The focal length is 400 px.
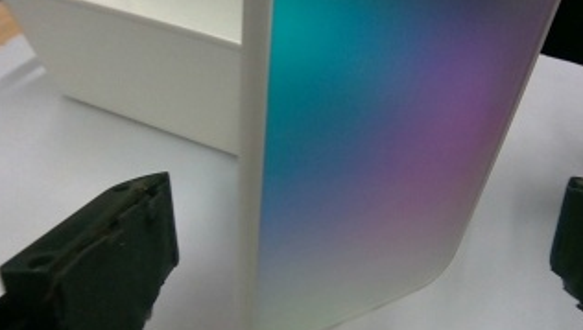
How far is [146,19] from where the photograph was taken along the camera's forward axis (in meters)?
0.216

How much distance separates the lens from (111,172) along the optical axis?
0.271 metres

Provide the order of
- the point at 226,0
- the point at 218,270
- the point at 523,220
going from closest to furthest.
the point at 218,270
the point at 523,220
the point at 226,0

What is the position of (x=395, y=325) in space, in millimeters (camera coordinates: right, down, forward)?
(55, 85, 204)

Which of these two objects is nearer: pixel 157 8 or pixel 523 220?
pixel 523 220

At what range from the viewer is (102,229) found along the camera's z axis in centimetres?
7.2

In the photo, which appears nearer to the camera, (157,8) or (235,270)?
(235,270)

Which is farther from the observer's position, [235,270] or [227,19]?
[227,19]

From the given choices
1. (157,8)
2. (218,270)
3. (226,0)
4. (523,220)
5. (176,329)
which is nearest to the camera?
(176,329)

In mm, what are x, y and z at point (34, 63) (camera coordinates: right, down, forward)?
(-209, -83, 348)

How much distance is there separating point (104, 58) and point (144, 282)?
0.696 feet

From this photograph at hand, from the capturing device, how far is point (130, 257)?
78mm

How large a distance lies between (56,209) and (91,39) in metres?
0.103

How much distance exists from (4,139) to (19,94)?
48mm

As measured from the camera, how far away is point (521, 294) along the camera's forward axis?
0.707ft

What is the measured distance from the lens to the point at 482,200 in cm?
26.0

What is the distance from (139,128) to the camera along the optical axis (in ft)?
0.980

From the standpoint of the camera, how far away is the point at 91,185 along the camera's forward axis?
264 millimetres

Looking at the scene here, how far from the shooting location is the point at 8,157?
0.279m

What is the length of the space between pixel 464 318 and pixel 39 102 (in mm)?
327

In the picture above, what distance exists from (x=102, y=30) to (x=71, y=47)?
0.039 meters

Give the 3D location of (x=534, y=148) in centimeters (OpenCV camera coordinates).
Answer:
(18.8, -1.3, 29.4)
